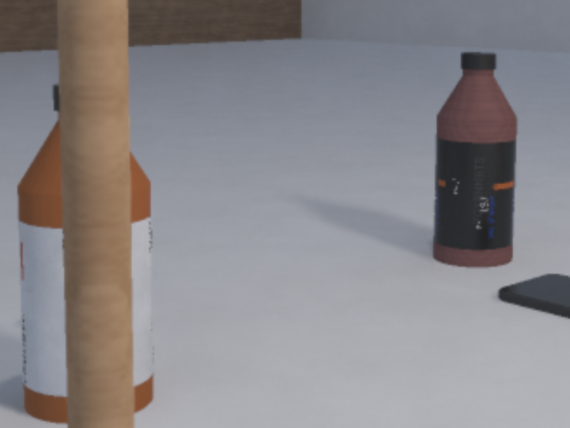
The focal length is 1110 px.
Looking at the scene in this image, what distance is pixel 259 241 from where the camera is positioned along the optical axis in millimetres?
1017

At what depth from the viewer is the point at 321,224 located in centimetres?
108.8

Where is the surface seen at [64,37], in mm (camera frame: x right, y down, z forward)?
(-39, -32, 206)

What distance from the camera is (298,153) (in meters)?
1.542

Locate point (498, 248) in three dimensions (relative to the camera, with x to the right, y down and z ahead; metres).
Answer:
(0.177, 0.030, 0.918)

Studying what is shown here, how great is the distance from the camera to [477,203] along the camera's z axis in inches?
35.67

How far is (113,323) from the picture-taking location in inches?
8.53

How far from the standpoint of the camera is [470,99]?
2.956 ft

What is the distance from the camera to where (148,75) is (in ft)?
9.169

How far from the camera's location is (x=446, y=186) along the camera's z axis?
36.12 inches

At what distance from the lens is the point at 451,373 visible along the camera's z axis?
669 millimetres

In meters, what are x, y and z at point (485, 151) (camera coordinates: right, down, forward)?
(0.163, -0.051, 0.897)
